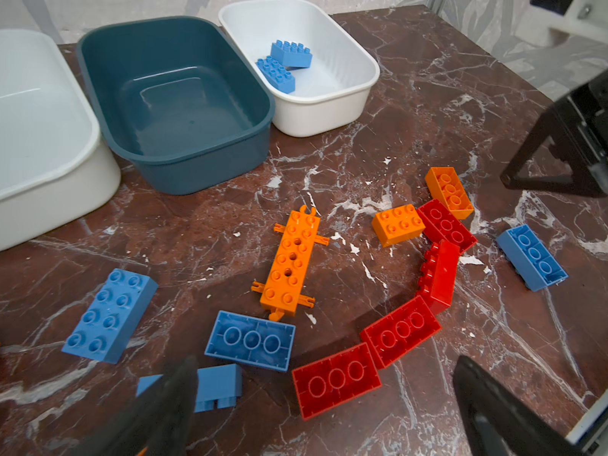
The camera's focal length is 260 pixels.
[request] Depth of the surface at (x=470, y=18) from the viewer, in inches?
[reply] 23.2 in
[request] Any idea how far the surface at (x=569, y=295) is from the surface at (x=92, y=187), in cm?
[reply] 50.3 cm
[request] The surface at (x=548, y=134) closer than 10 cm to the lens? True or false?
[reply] False
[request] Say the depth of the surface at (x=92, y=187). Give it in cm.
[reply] 26.1 cm
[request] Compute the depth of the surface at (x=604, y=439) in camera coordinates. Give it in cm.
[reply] 20.2 cm
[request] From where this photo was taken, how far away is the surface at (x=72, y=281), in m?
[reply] 0.250 m
